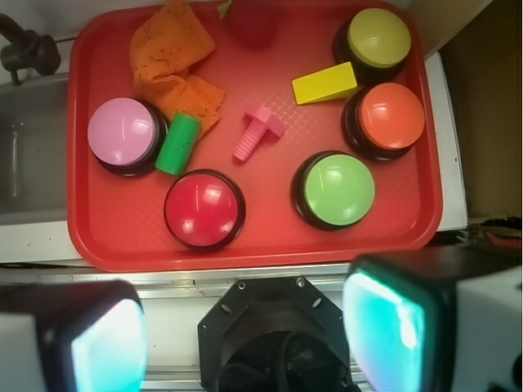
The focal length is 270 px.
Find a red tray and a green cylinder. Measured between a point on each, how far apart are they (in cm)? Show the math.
Red tray: at (246, 252), depth ≈ 28.9 cm
Green cylinder: at (178, 143), depth ≈ 26.9 cm
Offset in the image plane ≈ 13.2 cm
Depth offset = 28.9 - 26.9 = 2.0 cm
Total distance = sqrt(offset in the image plane^2 + depth offset^2) = sqrt(13.2^2 + 2.0^2) = 13.4 cm
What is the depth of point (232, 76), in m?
0.30
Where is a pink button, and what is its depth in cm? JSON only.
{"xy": [123, 131], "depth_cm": 26.7}
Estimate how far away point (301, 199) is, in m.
0.28
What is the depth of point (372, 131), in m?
0.27
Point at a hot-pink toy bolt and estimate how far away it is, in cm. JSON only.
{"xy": [257, 130], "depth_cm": 27.6}
